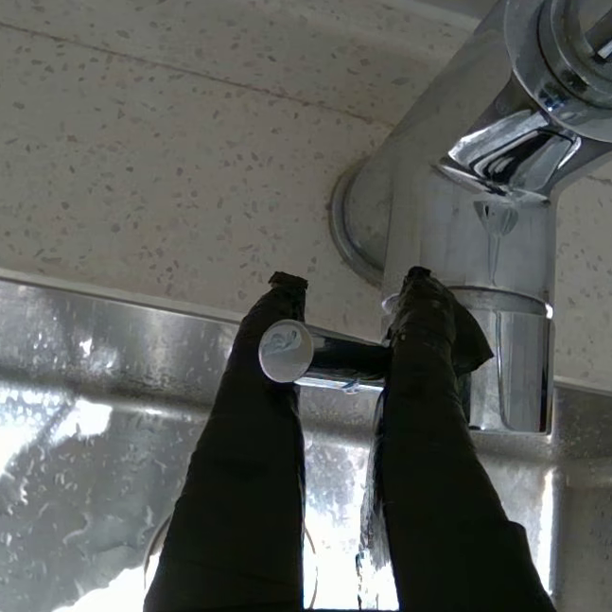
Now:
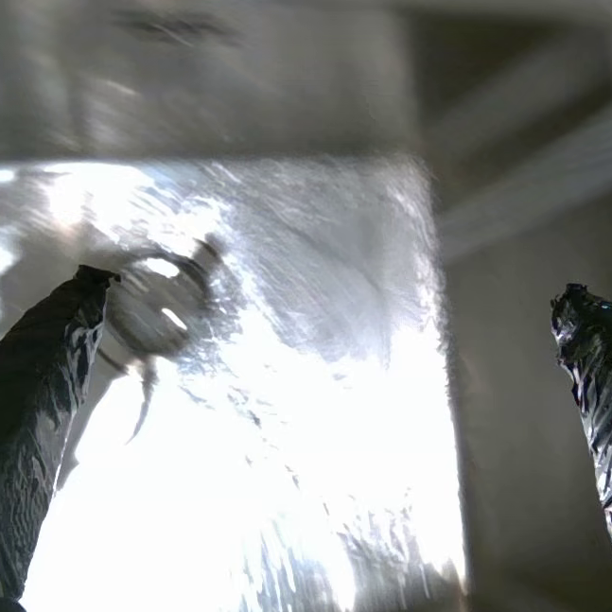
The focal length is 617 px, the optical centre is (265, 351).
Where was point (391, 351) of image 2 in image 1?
out of view
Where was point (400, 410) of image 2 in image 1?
out of view
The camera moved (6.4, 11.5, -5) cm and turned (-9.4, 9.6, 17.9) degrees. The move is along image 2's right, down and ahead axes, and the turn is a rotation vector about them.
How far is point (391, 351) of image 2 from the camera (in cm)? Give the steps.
Same point in image 1: out of view, so can't triangulate
Depth ≈ 51.7 cm
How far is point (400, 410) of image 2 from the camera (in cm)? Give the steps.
Same point in image 1: out of view, so can't triangulate
Depth ≈ 51.8 cm
